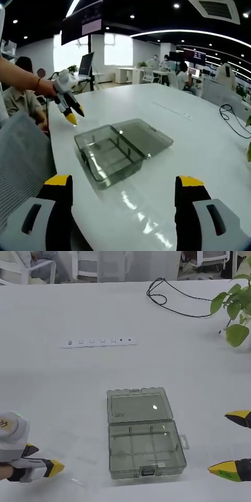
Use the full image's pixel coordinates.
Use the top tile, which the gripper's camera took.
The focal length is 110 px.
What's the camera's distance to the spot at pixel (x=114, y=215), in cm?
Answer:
About 15.5 cm
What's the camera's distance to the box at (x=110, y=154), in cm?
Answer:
About 29.2 cm
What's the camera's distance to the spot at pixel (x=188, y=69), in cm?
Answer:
About 221.1 cm
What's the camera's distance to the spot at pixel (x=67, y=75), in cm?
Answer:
About 30.2 cm
